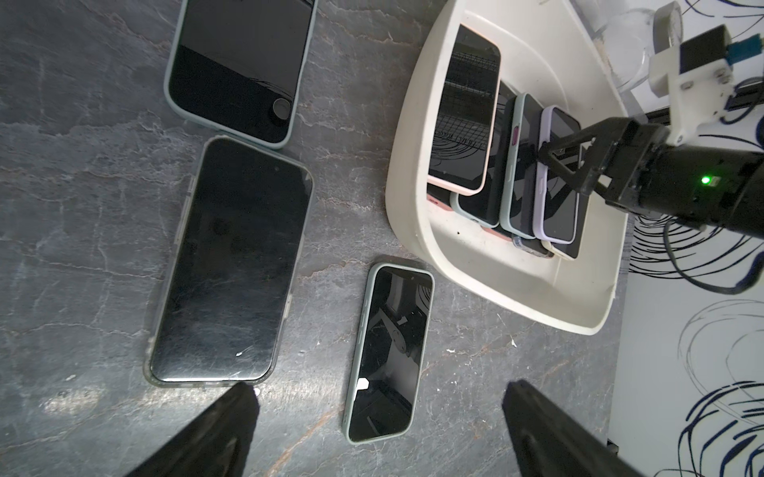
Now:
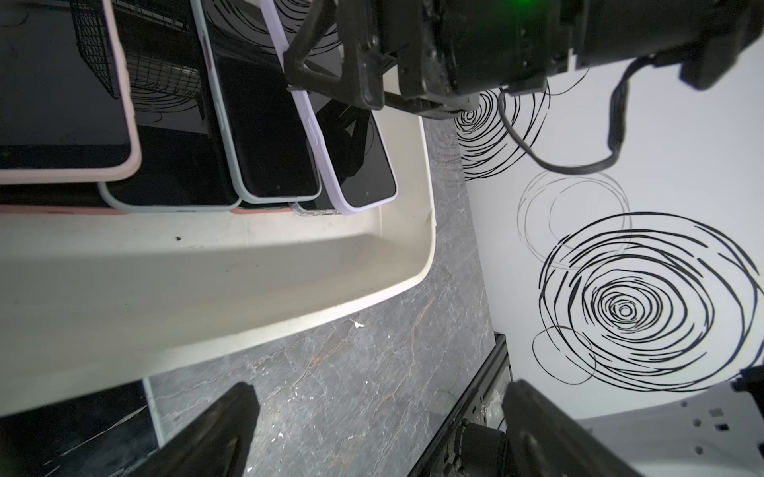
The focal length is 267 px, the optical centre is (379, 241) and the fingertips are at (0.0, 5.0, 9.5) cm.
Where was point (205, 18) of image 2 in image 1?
[522, 116]
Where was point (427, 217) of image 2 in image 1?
[608, 288]
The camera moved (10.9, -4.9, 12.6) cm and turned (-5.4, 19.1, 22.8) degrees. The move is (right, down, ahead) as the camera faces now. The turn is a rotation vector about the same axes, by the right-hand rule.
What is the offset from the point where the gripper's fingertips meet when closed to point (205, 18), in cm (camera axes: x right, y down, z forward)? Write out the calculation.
In image 1: (522, 116)
Lens distortion: small
Without the rotation = (522, 116) rotated by (5.4, -19.1, -22.8) degrees = (368, 68)
Shift in x = 368 - 205 = 163 px
Pixels from centre = 368 - 379 = -11 px
Depth = (focal length · move right - pixels from centre · move ahead) / shift = (267 · 10.9 - (-11) · 12.6) / 163 = (2910.3 - (-138.6)) / 163 = 3048.9 / 163 = 18.7 cm
Right of the camera ≈ -12.2 cm
Down from the camera ≈ -14.6 cm
From the fingertips = (right, down, depth) - fingertips = (-12.2, -14.6, 18.7) - (0.0, 5.0, 9.5) = (-12.2, -19.6, 9.2) cm
Between the fingers? no
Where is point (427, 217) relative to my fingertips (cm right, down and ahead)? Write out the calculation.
In image 1: (608, 288)
Lens distortion: small
Without the rotation = (608, 288) rotated by (5.4, -19.1, -22.8) degrees = (482, 197)
Shift in x = 482 - 427 = 55 px
Pixels from centre = 482 - 379 = 103 px
Depth = (focal length · move right - pixels from centre · move ahead) / shift = (267 · 10.9 - 103 · 12.6) / 55 = (2910.3 - 1297.8) / 55 = 1612.5 / 55 = 29.3 cm
Right of the camera ≈ 5.4 cm
Down from the camera ≈ -2.5 cm
From the fingertips = (right, down, depth) - fingertips = (5.4, -2.5, 29.3) - (0.0, 5.0, 9.5) = (5.4, -7.5, 19.8) cm
Between the fingers? no
